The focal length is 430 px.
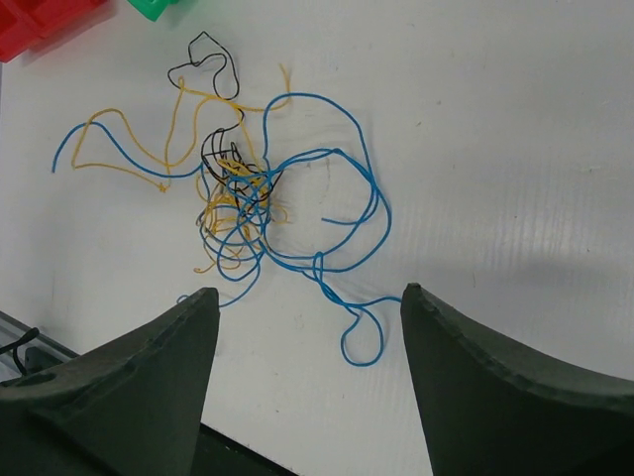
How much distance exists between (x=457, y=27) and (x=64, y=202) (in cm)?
49.0

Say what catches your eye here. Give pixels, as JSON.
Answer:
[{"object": "cables", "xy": [240, 198]}]

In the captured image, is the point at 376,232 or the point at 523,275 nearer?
the point at 523,275

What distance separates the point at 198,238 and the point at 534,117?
0.918ft

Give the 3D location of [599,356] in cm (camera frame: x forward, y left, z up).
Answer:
(21.6, -14.3, -6.0)

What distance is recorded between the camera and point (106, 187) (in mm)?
470

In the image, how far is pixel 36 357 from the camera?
1.823ft

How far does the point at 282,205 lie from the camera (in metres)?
0.330

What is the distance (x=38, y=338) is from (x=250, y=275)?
0.401m

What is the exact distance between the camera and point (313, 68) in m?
0.315

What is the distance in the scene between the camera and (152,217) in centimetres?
42.3

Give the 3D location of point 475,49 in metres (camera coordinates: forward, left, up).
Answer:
(0.251, -0.092, 0.111)

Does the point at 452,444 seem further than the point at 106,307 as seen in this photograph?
No

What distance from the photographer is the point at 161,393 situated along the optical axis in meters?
0.091

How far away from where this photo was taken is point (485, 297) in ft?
0.812

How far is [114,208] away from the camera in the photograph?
0.462 meters

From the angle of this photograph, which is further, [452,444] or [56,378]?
[452,444]

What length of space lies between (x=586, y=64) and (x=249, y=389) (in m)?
0.317
